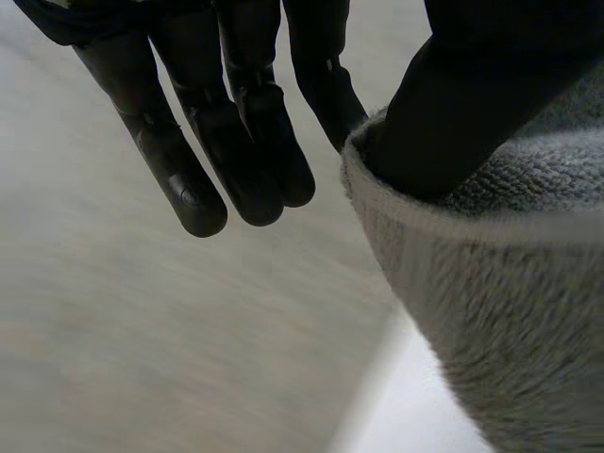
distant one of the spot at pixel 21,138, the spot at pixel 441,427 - the spot at pixel 21,138
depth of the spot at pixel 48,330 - 46.0 cm
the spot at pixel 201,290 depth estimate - 50.9 cm
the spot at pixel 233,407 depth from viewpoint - 49.1 cm
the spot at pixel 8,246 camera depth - 46.9 cm
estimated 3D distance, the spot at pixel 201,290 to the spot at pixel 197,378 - 11.6 cm
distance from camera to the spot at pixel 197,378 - 48.7 cm
